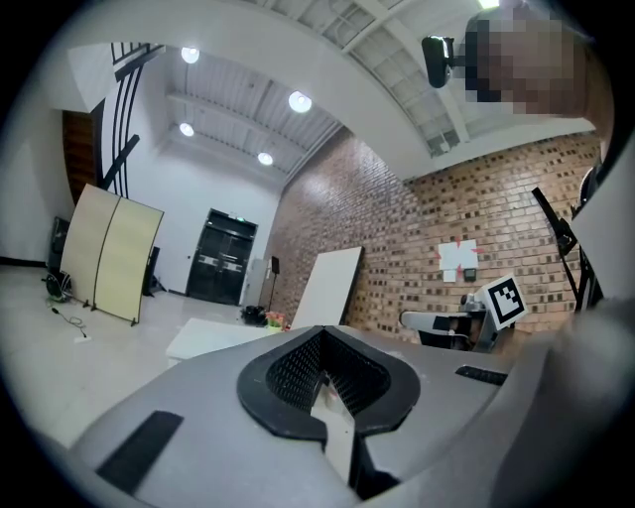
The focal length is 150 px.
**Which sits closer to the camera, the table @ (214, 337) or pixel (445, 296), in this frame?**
the table @ (214, 337)

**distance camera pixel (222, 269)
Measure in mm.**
4904 millimeters

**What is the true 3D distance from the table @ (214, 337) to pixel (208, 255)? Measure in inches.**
203.0 inches

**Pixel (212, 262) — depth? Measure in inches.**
186.1 inches

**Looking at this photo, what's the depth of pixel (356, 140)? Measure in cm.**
259.8 centimeters

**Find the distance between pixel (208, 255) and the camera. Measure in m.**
4.655 meters

